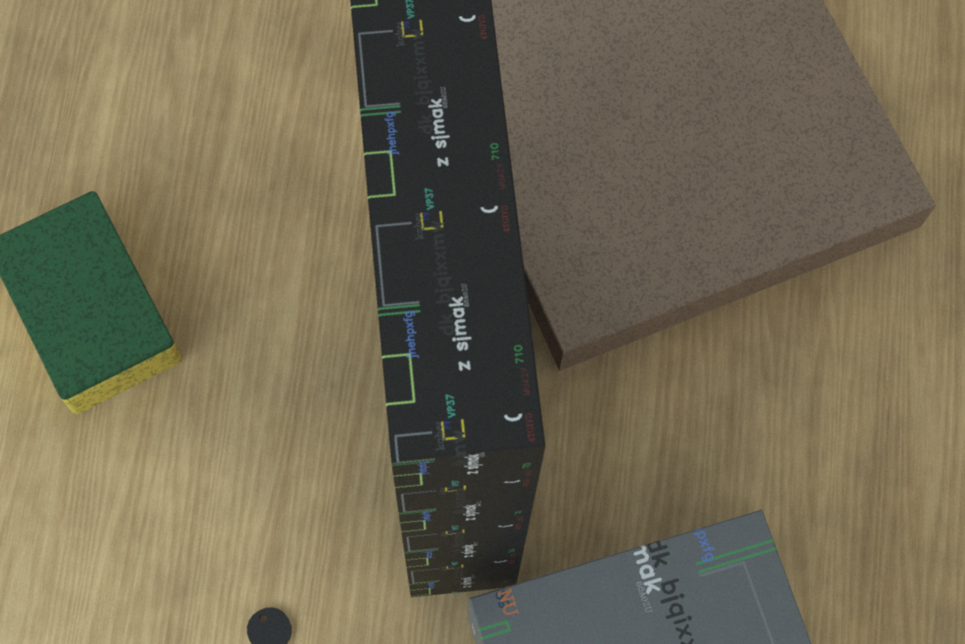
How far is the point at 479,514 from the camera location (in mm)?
689

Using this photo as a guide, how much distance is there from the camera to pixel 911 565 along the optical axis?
2.874 ft

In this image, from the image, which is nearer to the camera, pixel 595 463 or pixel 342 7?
pixel 595 463

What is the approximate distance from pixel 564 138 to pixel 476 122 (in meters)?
0.291

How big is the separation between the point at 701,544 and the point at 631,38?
0.304m

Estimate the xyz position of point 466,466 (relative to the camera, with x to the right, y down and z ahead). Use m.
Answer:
(-0.006, 0.054, 0.608)

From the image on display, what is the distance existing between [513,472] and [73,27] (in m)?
0.492

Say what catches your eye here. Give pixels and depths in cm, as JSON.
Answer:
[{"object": "sponge", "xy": [84, 303], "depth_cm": 87.9}]

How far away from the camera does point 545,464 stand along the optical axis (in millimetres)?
891

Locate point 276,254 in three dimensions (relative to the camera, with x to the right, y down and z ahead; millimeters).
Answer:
(-117, -38, 928)

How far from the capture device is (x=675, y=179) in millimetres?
912

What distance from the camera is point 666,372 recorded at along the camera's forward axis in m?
0.909

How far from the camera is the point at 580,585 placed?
805mm

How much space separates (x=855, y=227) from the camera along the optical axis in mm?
904

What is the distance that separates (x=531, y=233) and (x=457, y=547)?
0.216m

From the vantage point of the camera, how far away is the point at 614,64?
36.80 inches

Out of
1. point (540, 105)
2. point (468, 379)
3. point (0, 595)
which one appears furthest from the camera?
point (540, 105)
